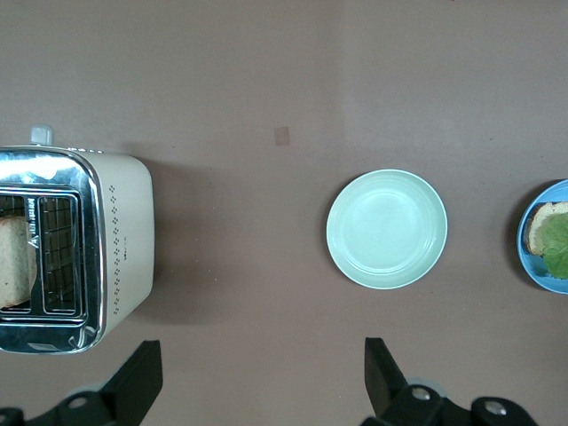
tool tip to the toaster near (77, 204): 12.8 in
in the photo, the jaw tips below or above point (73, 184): below
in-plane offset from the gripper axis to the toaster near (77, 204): 8.9 in to the left and 2.2 in up
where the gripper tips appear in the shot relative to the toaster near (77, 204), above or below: below
